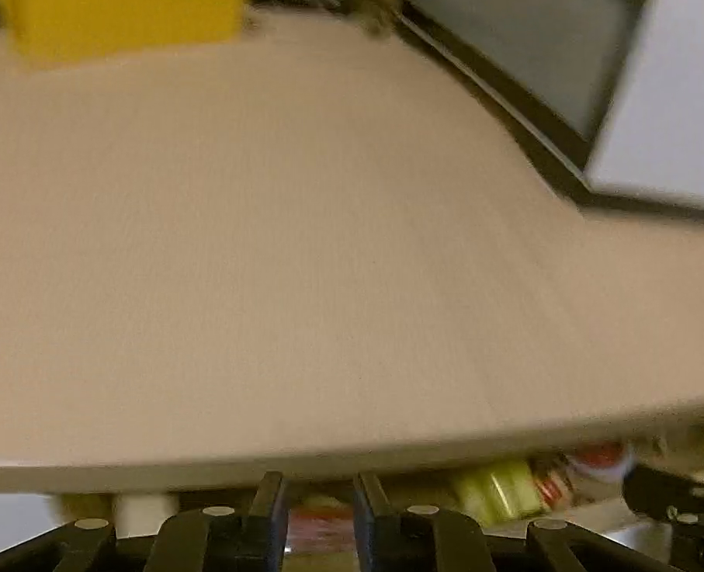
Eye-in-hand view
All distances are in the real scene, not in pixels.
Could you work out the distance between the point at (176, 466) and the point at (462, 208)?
about 222 millimetres
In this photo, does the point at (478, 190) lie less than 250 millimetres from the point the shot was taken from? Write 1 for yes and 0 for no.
0
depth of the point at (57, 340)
about 211 millimetres
